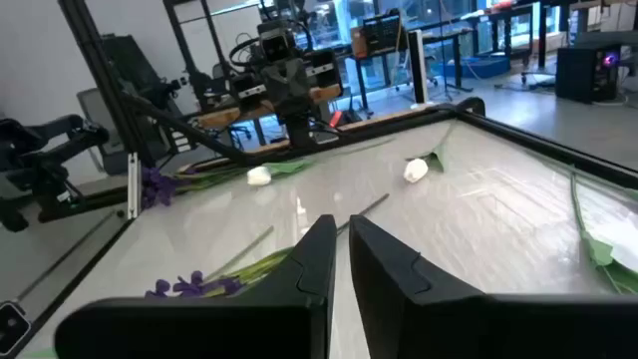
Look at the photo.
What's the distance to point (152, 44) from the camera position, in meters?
Approximately 2.640 meters.
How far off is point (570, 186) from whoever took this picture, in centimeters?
I'd estimate 38.4 centimeters.
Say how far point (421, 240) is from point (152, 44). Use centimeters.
Estimated: 295.7 centimeters.
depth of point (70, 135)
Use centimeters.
It's roughly 75.2 centimeters from the lens.
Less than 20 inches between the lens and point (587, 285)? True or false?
true
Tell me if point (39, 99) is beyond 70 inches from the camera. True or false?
true
